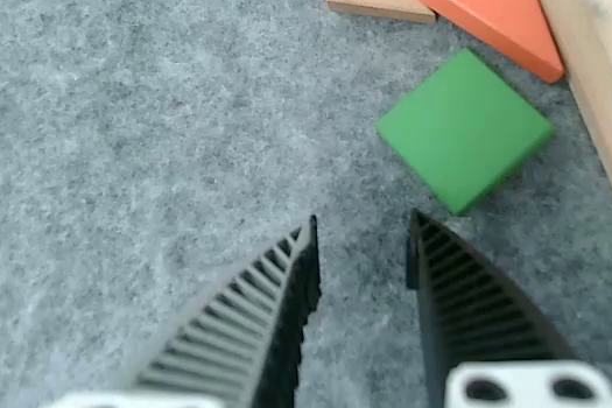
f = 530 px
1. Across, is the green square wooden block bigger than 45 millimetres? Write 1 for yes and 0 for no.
0
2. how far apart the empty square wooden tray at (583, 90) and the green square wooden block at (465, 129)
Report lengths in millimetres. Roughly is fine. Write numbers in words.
thirty-four millimetres
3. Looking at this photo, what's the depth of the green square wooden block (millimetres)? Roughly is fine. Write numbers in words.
one hundred thirty-six millimetres
